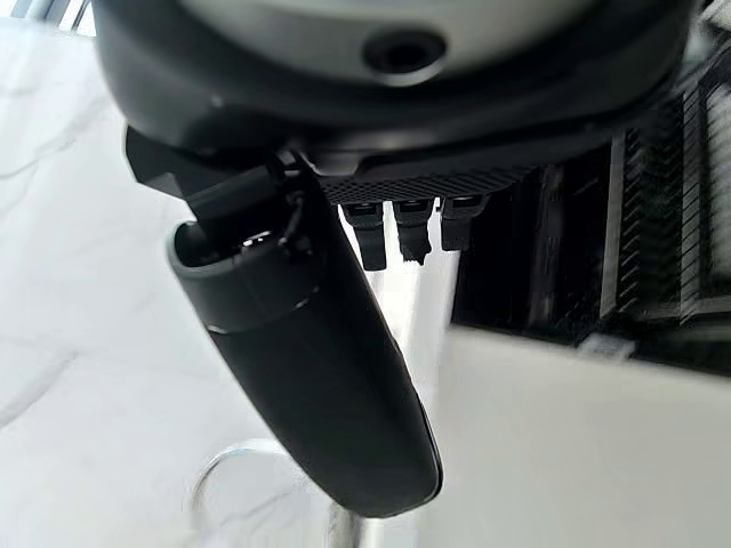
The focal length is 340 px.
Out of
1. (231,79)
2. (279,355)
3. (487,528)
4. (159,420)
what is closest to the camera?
(231,79)

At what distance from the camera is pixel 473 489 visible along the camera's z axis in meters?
0.393

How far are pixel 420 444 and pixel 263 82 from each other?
8.1 cm

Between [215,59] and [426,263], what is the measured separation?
0.357 metres

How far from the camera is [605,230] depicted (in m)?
0.455

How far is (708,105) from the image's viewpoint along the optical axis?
48.7 centimetres

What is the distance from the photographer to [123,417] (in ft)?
1.723

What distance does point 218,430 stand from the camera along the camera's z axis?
543 millimetres

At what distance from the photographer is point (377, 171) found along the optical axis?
0.199 feet

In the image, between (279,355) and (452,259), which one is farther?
(452,259)

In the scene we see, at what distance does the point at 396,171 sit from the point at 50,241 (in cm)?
71.9

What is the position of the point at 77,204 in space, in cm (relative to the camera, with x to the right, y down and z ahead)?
(-47.5, -13.8, 58.1)

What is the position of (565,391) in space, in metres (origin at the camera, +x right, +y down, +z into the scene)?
(0.245, 0.125, 0.417)

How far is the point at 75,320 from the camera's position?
0.540 m

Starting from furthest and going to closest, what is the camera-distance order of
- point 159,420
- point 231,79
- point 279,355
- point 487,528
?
point 159,420
point 487,528
point 279,355
point 231,79

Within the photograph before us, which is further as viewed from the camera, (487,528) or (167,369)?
(167,369)

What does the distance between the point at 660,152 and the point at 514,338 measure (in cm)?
34.7

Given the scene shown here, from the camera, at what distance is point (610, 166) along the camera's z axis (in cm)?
47.1

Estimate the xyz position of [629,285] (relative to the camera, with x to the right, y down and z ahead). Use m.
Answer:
(0.343, -0.002, 0.443)

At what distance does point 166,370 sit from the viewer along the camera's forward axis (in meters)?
0.540

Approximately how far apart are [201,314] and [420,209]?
10.0cm

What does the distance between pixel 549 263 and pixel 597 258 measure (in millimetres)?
69

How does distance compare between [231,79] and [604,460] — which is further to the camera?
[604,460]
